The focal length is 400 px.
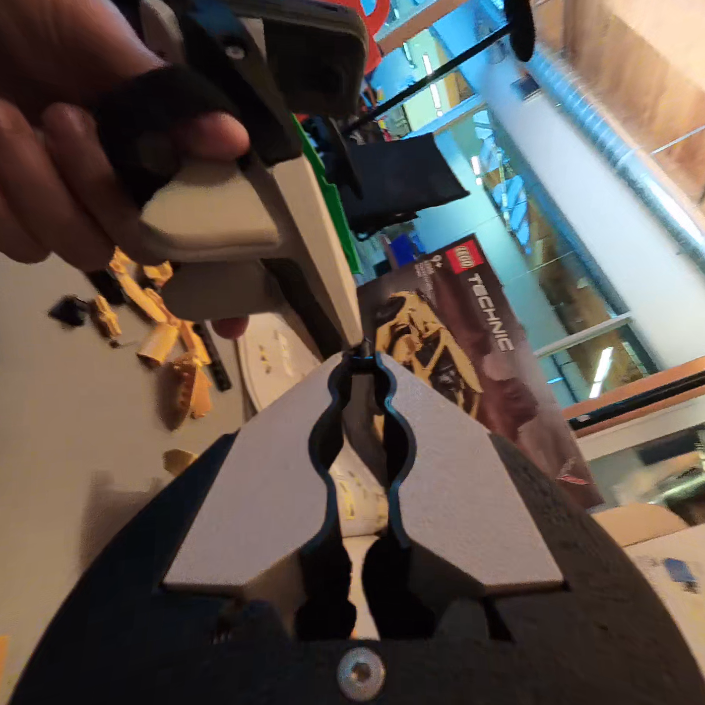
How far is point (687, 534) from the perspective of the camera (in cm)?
40.5

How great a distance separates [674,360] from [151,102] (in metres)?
4.348

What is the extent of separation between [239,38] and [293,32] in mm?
73

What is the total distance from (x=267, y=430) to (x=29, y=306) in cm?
18.9

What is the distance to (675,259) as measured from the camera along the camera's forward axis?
3772 millimetres

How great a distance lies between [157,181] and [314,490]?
127 millimetres

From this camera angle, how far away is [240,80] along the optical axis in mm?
141

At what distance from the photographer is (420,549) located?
0.065 metres

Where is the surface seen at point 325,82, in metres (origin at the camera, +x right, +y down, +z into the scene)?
(-0.013, -0.136, 0.224)

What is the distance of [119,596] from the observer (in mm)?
59

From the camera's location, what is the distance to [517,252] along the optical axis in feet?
15.479

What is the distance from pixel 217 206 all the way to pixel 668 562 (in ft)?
1.743

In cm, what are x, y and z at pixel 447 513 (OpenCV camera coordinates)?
(1.8, 3.1, 7.2)

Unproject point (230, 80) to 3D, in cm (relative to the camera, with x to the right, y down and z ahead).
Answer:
(-3.9, -8.7, 14.4)

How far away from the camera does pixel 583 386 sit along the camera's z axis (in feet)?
13.657

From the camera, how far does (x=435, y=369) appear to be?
525mm

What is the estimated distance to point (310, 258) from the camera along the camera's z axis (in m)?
0.139

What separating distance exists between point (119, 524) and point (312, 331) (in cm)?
14.1
